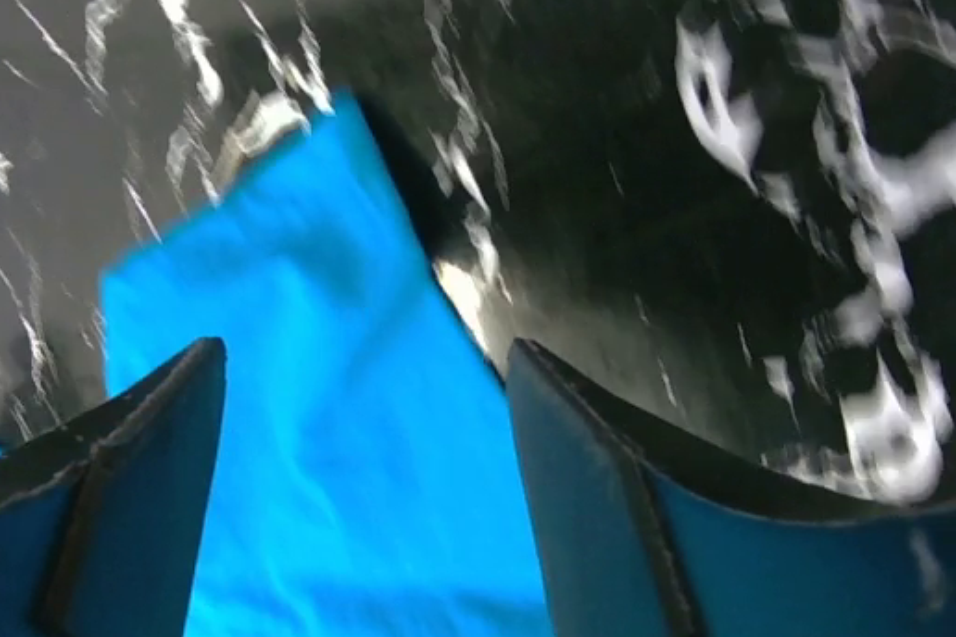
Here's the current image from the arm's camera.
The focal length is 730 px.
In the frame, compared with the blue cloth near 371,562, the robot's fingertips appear higher.
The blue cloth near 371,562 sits 9.4 centimetres from the gripper's fingertips.
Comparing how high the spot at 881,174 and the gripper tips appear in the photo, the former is higher.
